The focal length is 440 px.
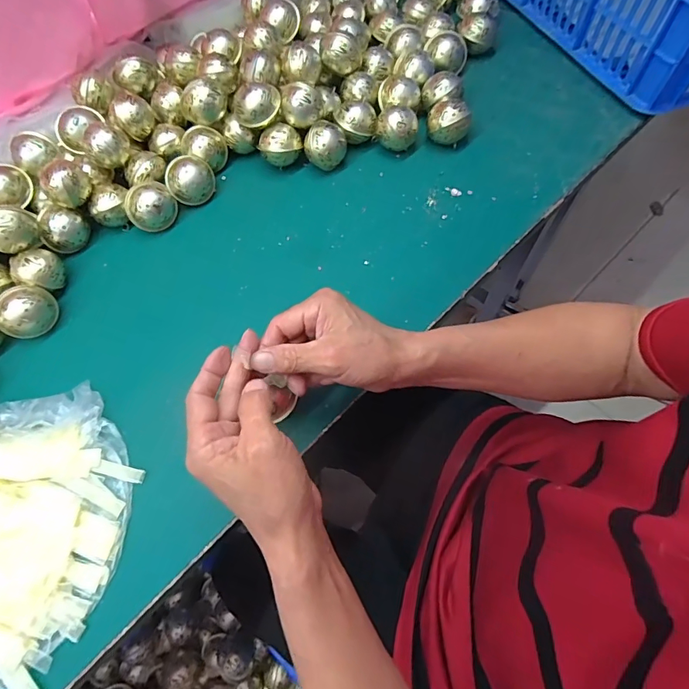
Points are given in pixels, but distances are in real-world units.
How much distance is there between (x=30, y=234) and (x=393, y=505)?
23.40 inches

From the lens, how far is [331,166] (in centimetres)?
58.1

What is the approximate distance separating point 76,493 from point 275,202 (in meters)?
0.41

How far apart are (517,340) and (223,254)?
35.8 centimetres

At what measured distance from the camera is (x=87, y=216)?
55.9 centimetres

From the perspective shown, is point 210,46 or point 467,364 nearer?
point 467,364

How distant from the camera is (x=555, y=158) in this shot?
1.976ft

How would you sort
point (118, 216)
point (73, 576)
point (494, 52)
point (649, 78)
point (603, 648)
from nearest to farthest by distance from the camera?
point (603, 648)
point (73, 576)
point (118, 216)
point (649, 78)
point (494, 52)

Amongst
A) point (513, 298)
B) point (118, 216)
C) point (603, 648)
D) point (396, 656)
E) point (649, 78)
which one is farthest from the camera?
point (513, 298)

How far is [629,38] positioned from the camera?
62.5 cm

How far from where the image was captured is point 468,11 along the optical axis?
71.2 cm

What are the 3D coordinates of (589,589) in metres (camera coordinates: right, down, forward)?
(0.154, 0.153, 0.305)

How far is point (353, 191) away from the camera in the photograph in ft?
1.89

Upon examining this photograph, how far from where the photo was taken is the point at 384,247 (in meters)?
0.54

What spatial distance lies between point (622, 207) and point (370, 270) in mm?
1636

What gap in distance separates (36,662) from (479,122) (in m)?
0.78

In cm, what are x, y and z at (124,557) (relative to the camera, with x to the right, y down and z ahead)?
(-20.5, 19.4, 40.8)

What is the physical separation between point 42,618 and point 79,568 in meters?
0.04

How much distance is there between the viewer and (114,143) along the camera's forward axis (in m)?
0.54

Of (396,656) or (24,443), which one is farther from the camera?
(396,656)

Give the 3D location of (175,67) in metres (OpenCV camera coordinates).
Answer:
(-0.249, -0.410, 0.602)

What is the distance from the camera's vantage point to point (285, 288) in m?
0.53

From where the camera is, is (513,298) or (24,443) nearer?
(24,443)
